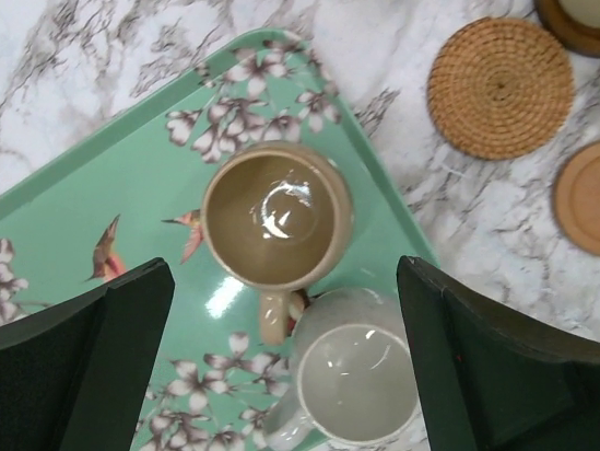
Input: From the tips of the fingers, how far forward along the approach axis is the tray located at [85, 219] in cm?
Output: Around 15.0 centimeters forward.
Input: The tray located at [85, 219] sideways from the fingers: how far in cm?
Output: From here, 17.9 centimeters left.
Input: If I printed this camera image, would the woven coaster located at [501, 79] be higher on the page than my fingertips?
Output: Yes.
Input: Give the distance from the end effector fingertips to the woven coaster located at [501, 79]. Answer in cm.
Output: Looks like 26.3 centimeters.
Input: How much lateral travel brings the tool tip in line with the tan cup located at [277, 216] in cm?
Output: Something like 1.3 centimeters left.
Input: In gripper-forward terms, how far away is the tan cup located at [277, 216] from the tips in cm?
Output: 13.1 centimeters in the pointing direction.
